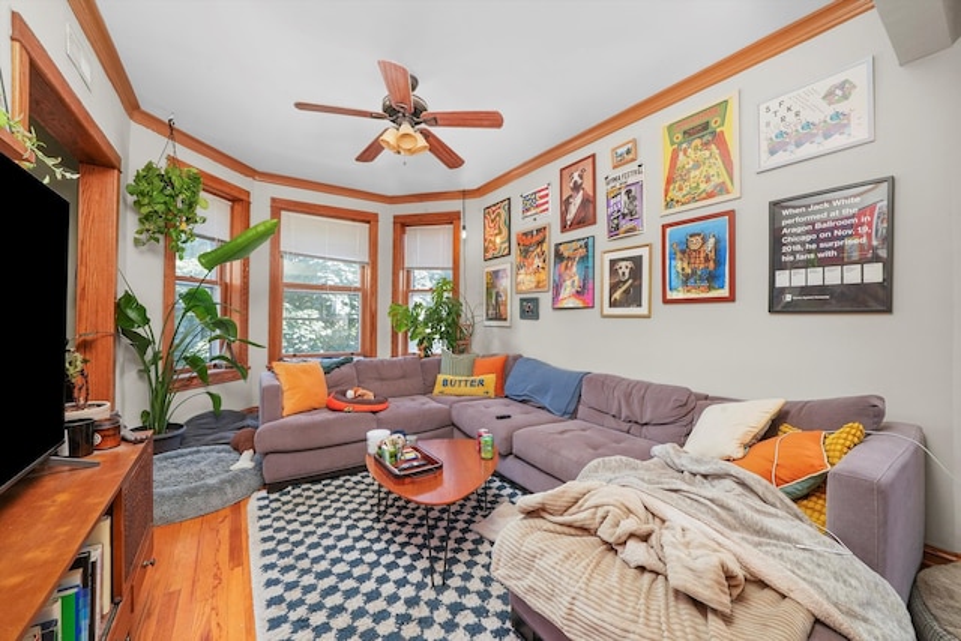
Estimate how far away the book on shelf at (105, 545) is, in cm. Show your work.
Endpoints: (102, 516), (103, 616)
True span ≈ 31.0 cm
Apparent span = sqrt((103 - 102)^2 + (616 - 516)^2) = 100 px
Focal length ≈ 390 px
Distance = focal length * true span / apparent span = 390 * 31.0 / 100 = 120.9 cm
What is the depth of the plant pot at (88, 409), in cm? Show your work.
Endpoints: (65, 411), (112, 410)
True span ≈ 18.7 cm
Apparent span = sqrt((112 - 65)^2 + (411 - 410)^2) = 47 px
Distance = focal length * true span / apparent span = 390 * 18.7 / 47 = 155.2 cm
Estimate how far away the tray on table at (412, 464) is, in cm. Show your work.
Endpoints: (373, 456), (441, 466)
True span ≈ 37.7 cm
Apparent span = sqrt((441 - 373)^2 + (466 - 456)^2) = 69 px
Distance = focal length * true span / apparent span = 390 * 37.7 / 69 = 213.1 cm
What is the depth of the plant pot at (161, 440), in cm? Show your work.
Endpoints: (131, 432), (184, 426)
True span ≈ 39.0 cm
Apparent span = sqrt((184 - 131)^2 + (432 - 426)^2) = 53 px
Distance = focal length * true span / apparent span = 390 * 39.0 / 53 = 287.0 cm
